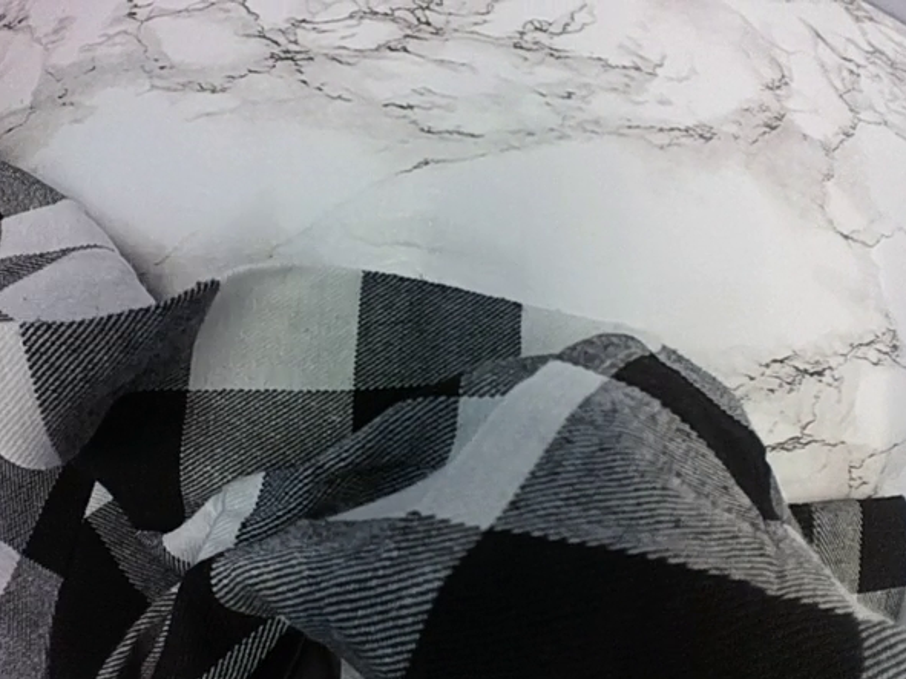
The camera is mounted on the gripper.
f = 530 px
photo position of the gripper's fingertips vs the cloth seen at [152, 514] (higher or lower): Lower.
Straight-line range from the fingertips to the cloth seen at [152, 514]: 7.0 centimetres.
